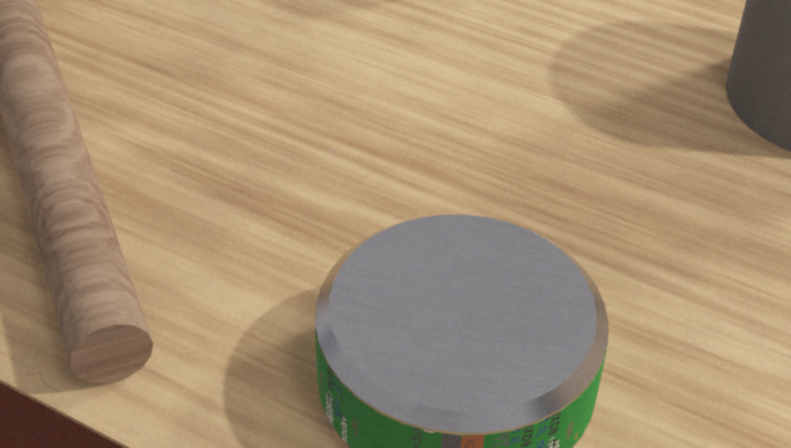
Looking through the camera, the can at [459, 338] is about 347 millimeters away.
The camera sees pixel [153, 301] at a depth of 403 millimeters.
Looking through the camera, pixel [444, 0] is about 535 millimeters away.
